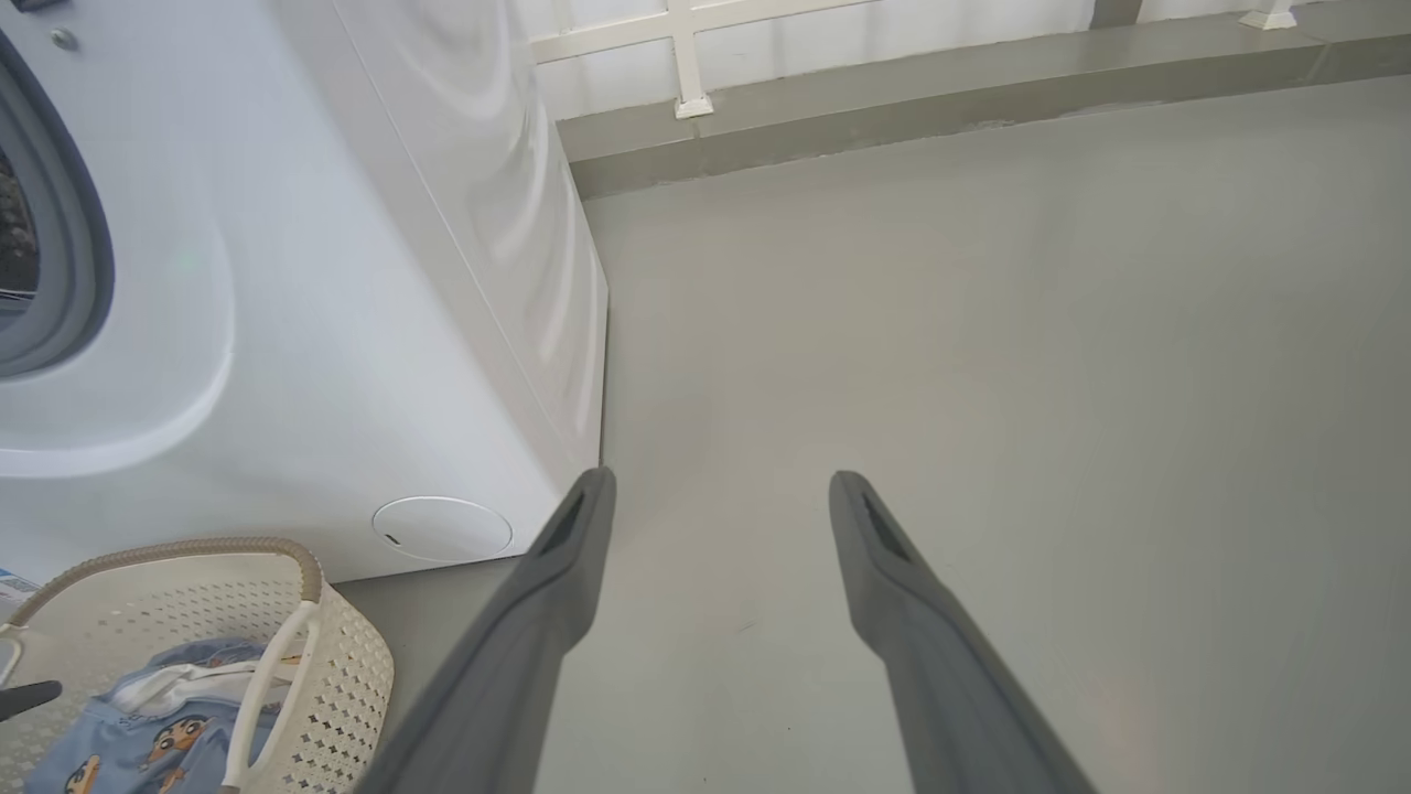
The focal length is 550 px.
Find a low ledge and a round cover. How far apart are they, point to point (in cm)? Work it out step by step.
Low ledge: at (991, 84), depth ≈ 84.3 cm
Round cover: at (440, 527), depth ≈ 42.3 cm
Difference across the image ≈ 88.0 cm
Depth difference = 84.3 - 42.3 = 42.0 cm
Total distance = √(difference across the image² + depth difference²) = √(88.0² + 42.0²) = 97.5 cm
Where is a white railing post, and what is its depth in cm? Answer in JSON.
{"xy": [686, 67], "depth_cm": 87.9}
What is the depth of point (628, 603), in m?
0.442
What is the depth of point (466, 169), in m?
0.329
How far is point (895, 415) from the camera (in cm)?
52.7
